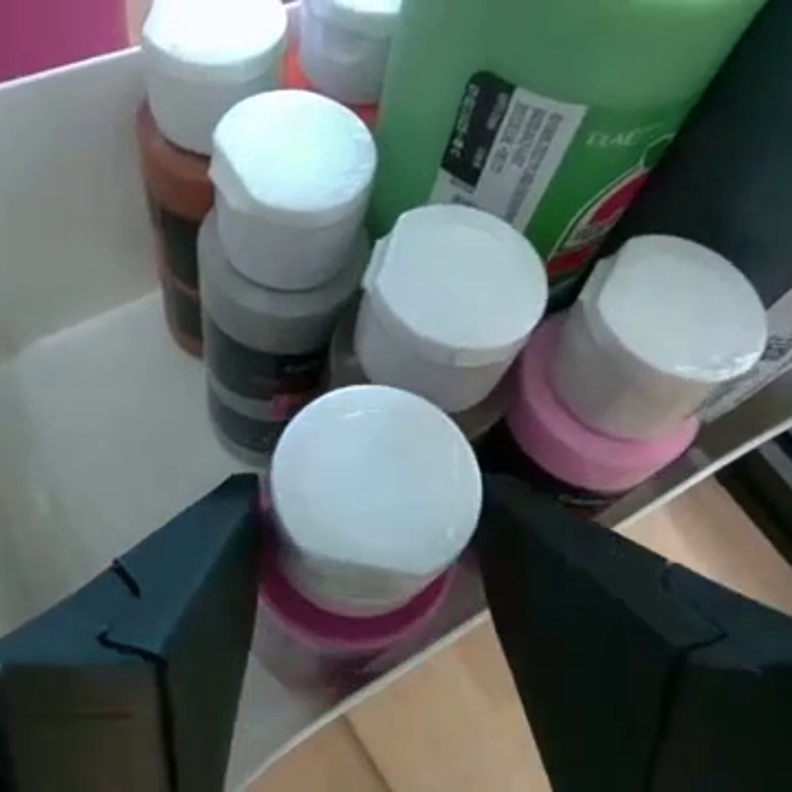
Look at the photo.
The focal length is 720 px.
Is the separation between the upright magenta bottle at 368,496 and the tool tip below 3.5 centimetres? yes
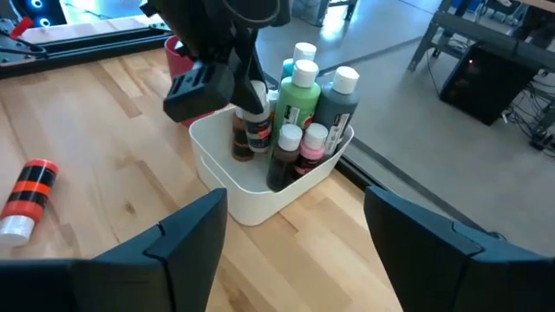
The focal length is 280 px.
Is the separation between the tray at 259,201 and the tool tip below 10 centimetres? no
